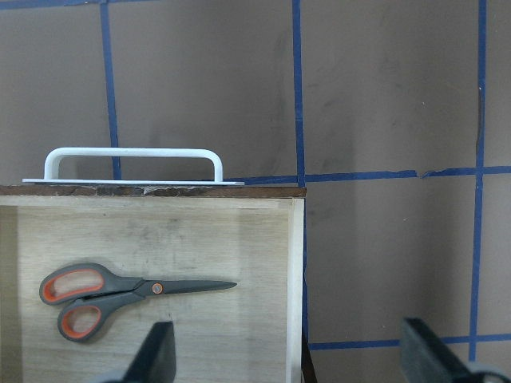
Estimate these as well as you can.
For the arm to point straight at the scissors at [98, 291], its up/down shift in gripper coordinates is 64 mm down.
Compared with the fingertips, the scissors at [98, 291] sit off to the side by 175 mm to the left.
